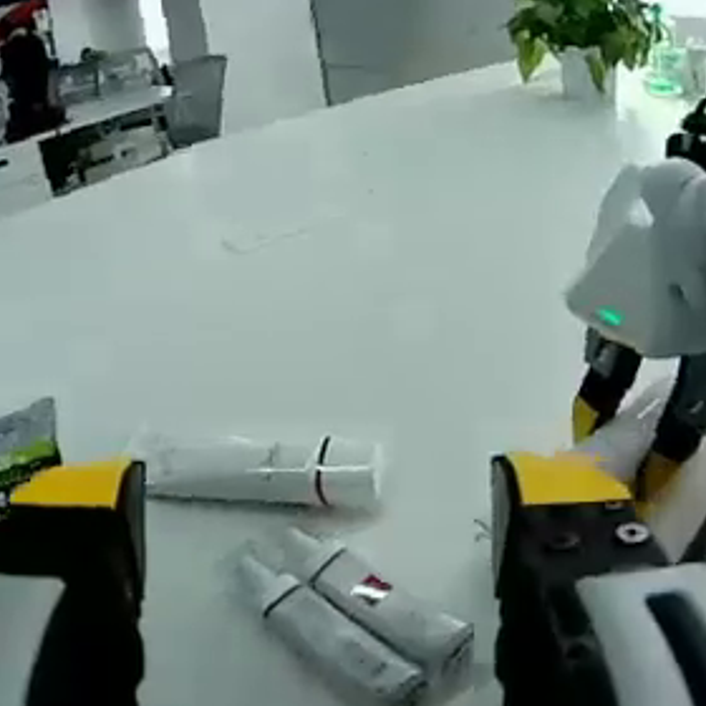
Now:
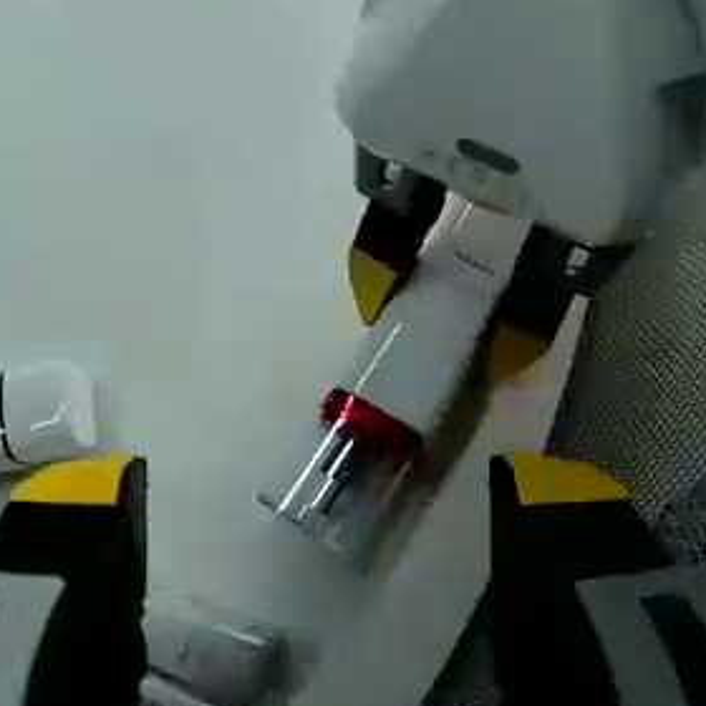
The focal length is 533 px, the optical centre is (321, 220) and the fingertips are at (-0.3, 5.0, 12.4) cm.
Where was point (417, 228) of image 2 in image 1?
[617, 388]
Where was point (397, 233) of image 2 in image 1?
[602, 389]
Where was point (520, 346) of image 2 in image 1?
[661, 469]
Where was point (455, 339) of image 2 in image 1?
[624, 459]
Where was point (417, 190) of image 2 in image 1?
[617, 361]
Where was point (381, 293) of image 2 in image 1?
[589, 426]
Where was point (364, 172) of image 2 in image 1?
[590, 350]
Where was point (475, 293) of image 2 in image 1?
[643, 429]
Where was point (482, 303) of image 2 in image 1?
[646, 437]
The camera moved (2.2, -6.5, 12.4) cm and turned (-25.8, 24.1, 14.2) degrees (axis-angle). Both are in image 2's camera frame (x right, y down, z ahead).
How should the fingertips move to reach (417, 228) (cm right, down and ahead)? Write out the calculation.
Match in image 1: (617, 388)
Lens distortion: too large to triangulate
Depth by eye ≈ 18.2 cm
Right of the camera = (x − centre x) × depth ÷ focal length = (417 − 321) × 18.2 ÷ 533 = 3.3 cm
Down from the camera = (y − centre y) × depth ÷ focal length = (228 − 220) × 18.2 ÷ 533 = 0.3 cm
From the fingertips = (right, down, depth) − fingertips = (3.3, 0.3, 18.2) − (-0.3, 5.0, 12.4) = (3.6, -4.7, 5.8) cm
Between the fingers? no
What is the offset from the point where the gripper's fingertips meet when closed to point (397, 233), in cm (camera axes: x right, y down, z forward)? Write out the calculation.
Match in image 1: (602, 389)
Lens distortion: too large to triangulate
Depth by eye ≈ 18.3 cm
Right of the camera = (x − centre x) × depth ÷ focal length = (397 − 321) × 18.3 ÷ 533 = 2.6 cm
Down from the camera = (y − centre y) × depth ÷ focal length = (233 − 220) × 18.3 ÷ 533 = 0.4 cm
From the fingertips = (right, down, depth) − fingertips = (2.6, 0.4, 18.3) − (-0.3, 5.0, 12.4) = (2.9, -4.6, 5.9) cm
Between the fingers? no
